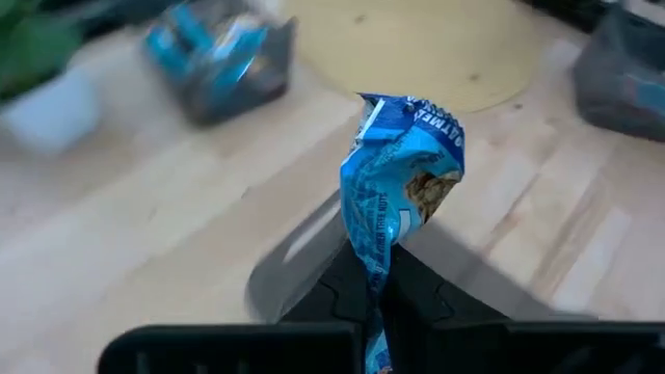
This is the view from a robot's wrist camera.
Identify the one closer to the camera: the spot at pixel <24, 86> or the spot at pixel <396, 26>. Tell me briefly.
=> It looks like the spot at pixel <24, 86> is nearer.
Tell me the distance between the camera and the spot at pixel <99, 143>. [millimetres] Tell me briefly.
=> Maybe 329mm.
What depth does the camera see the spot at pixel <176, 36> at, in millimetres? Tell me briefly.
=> Roughly 374mm.
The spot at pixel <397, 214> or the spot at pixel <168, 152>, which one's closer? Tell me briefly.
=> The nearer one is the spot at pixel <397, 214>.
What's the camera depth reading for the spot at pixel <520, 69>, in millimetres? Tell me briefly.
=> The depth is 451mm.
